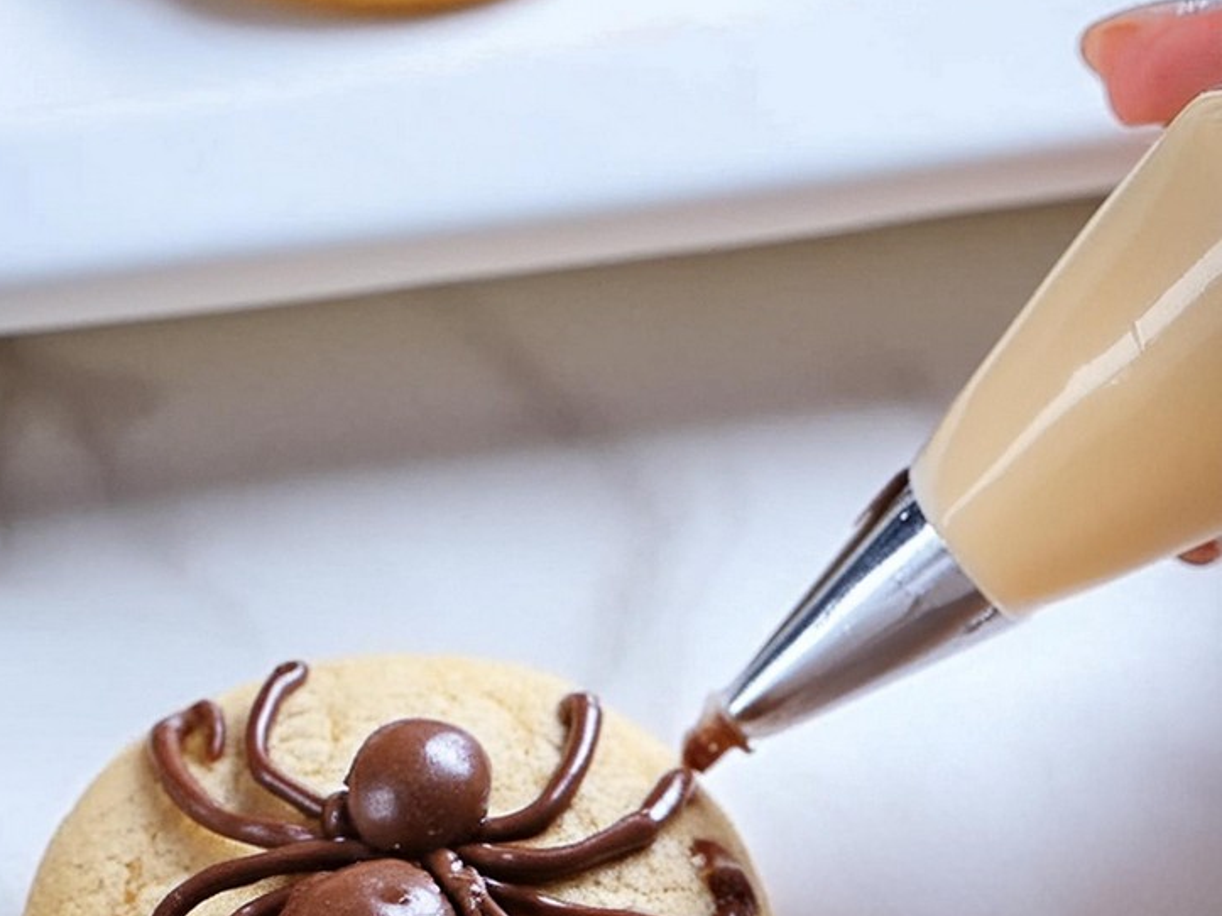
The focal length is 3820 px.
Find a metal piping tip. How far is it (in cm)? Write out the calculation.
Location: (851, 629)
Edge pixels: (688, 764), (947, 551)
Apparent span = sqrt((947 - 688)**2 + (764 - 551)**2) = 335 px
Actual span ~ 2.9 cm
Distance = focal length * actual span / apparent span = 3820 * 2.9 / 335 = 33.1 cm
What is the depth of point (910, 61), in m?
0.401
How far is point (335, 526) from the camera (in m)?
0.388
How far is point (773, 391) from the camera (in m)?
0.399
